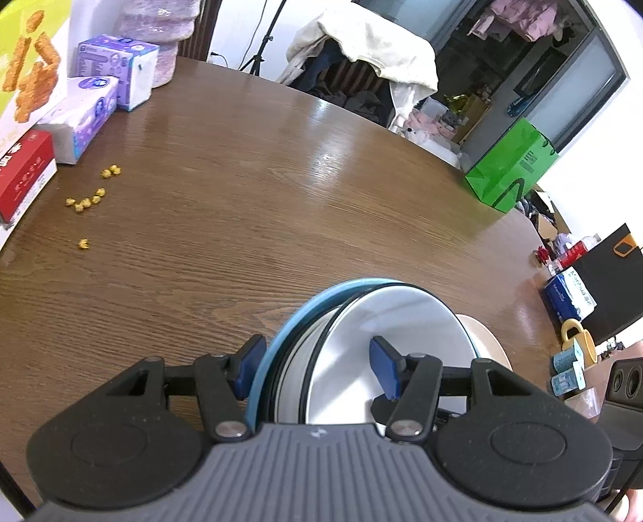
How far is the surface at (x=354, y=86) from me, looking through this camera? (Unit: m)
1.28
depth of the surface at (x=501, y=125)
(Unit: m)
3.06
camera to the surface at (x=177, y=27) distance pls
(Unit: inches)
13
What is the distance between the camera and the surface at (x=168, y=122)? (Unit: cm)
38
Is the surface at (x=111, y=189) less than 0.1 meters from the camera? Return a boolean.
False
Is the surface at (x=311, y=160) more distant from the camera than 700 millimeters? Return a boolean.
False
